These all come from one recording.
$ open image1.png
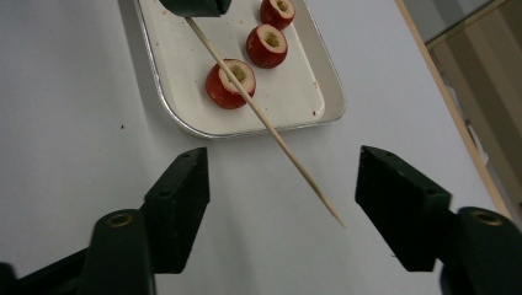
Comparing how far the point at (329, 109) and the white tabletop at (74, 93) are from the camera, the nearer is the white tabletop at (74, 93).
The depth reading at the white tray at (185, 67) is 17.1 cm.
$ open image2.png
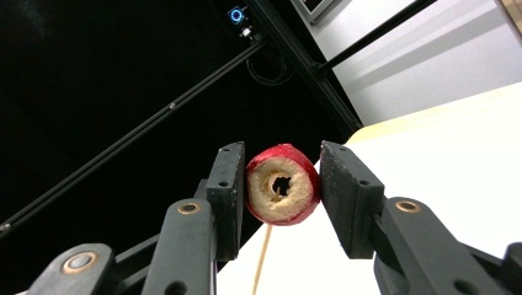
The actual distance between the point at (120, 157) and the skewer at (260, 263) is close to 94.8 cm.
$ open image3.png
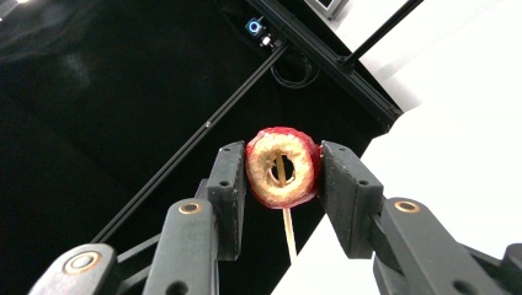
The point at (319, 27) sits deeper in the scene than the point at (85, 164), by 27.8 cm.
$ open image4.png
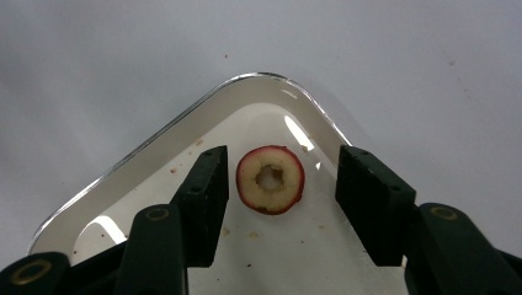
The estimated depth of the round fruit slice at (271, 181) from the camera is 11.1 cm.
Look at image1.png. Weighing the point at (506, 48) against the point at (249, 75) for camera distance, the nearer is the point at (249, 75).
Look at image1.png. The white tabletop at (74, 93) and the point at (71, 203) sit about 5.6 cm from each other.
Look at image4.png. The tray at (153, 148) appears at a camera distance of 12.4 cm.
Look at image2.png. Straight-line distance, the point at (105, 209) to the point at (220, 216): 121.3 cm.
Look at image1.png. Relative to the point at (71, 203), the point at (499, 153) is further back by 110.4 cm.
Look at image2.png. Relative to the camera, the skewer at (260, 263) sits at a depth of 39.5 cm.
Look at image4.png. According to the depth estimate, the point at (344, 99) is 13.0 cm from the camera.
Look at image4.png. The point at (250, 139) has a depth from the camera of 13.0 cm.
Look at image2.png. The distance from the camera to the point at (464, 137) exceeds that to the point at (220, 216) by 24.8 cm.
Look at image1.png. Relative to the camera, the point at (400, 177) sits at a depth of 7.5 cm.
